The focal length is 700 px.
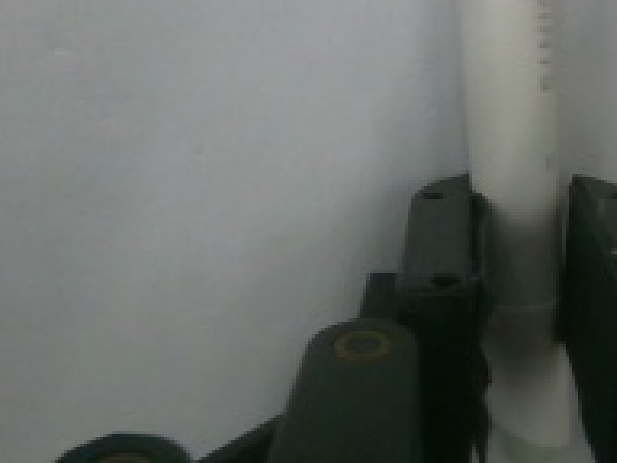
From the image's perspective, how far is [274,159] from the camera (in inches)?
4.06

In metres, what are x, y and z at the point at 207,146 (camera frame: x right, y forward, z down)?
(-0.014, 0.103, -0.012)

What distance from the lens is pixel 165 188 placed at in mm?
105

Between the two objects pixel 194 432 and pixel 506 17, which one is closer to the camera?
pixel 506 17

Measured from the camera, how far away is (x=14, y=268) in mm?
109

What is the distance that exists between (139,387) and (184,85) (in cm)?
4.7

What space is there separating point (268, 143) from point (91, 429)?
53mm

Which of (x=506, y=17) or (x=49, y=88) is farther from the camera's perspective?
(x=49, y=88)

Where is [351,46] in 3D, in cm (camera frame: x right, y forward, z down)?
(0.6, 9.8, -2.6)

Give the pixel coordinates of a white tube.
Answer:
[506, 107]

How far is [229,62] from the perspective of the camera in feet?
0.326

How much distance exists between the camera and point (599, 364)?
73 mm

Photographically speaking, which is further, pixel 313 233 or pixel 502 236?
pixel 313 233

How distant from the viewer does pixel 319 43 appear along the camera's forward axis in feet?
0.321

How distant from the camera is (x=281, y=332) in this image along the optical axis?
111mm

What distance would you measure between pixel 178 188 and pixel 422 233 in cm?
4.1

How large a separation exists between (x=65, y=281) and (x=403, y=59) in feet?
0.191

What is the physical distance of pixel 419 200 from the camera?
0.288 feet
